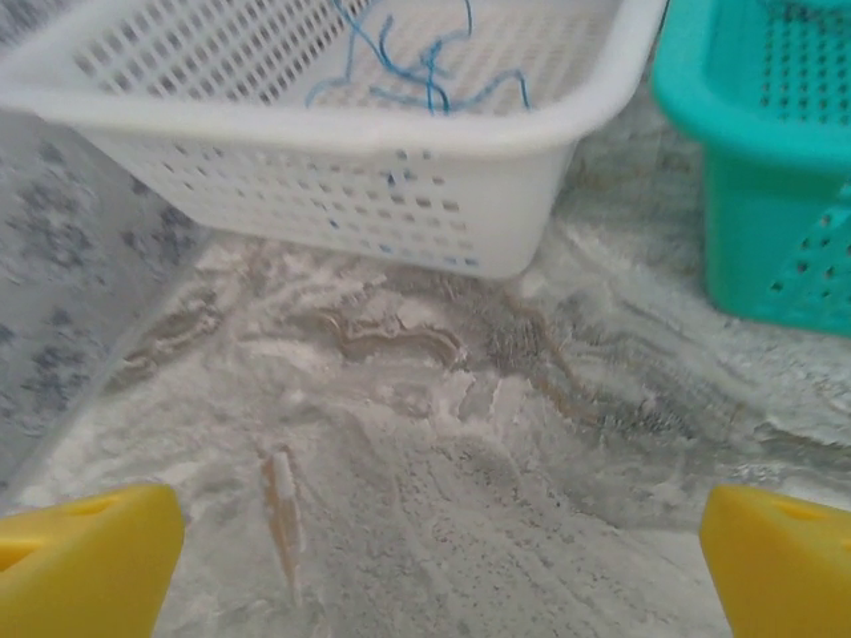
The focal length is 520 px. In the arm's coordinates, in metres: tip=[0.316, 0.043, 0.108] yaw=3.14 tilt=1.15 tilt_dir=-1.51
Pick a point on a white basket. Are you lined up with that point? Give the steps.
White basket: pixel (188, 89)
Where the gripper would land if it went straight down: (482, 616)
Error right in the image ≈ -0.145 m
Error up in the image ≈ 0.254 m
Image right, in the arm's axes = (cos(yaw), sin(yaw)) = (cos(3.14), sin(3.14)) = (-1.000, 0.002)
Image up, in the arm's axes = (-sin(yaw), cos(yaw)) = (-0.002, -1.000)
Move = error right × image right + error up × image up = -0.145 × (-1.000, 0.002) + 0.254 × (-0.002, -1.000) = (0.144, -0.254) m
Goal = tip + move = (0.316, 0.043) + (0.144, -0.254) = (0.460, -0.211) m
Length of the move = √(0.144² + (-0.254)²) = 0.292 m
Lined up (within 0.02 m)? 0.292 ≥ 0.02, so no
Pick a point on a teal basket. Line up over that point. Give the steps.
Teal basket: pixel (751, 73)
Where the gripper would land if it went straight down: (482, 616)
Error right in the image ≈ 0.171 m
Error up in the image ≈ 0.264 m
Image right, in the arm's axes = (cos(yaw), sin(yaw)) = (cos(3.14), sin(3.14)) = (-1.000, 0.002)
Image up, in the arm's axes = (-sin(yaw), cos(yaw)) = (-0.002, -1.000)
Move = error right × image right + error up × image up = 0.171 × (-1.000, 0.002) + 0.264 × (-0.002, -1.000) = (-0.172, -0.264) m
Goal = tip + move = (0.316, 0.043) + (-0.172, -0.264) = (0.144, -0.221) m
Length of the move = √((-0.172)² + (-0.264)²) = 0.315 m
Lined up before moving (within 0.02 m)? 0.315 ≥ 0.02, so no
